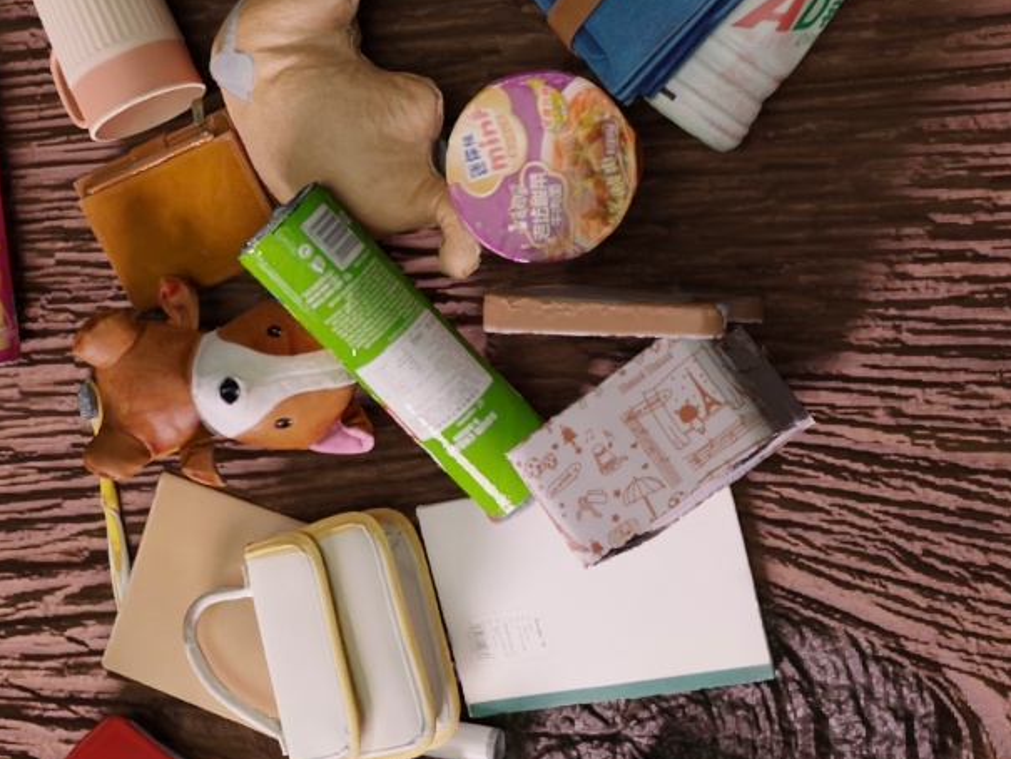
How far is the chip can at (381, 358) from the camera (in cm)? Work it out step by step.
Edges: (265, 225), (532, 499)
Real span across the line of sight ≈ 23.6 cm
Span in pixels = √((532 - 265)² + (499 - 225)²) = 383 px
Focal length ≈ 1530 px
Depth = focal length · real span / span in pixels = 1530 · 23.6 / 383 = 94.3 cm
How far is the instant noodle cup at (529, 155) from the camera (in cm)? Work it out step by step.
Edges: (443, 167), (638, 167)
Real span across the line of sight ≈ 11.6 cm
Span in pixels = 638 - 443 = 195 px
Depth = focal length · real span / span in pixels = 1530 · 11.6 / 195 = 91.0 cm
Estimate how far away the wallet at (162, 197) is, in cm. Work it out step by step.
Edges: (104, 252), (256, 173)
Real span across the line of sight ≈ 11.5 cm
Span in pixels = √((256 - 104)² + (252 - 173)²) = 171 px
Depth = focal length · real span / span in pixels = 1530 · 11.5 / 171 = 102.9 cm
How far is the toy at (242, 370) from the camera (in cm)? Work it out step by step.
Edges: (83, 406), (364, 406)
Real span across the line of sight ≈ 18.4 cm
Span in pixels = 364 - 83 = 281 px
Depth = focal length · real span / span in pixels = 1530 · 18.4 / 281 = 100.2 cm
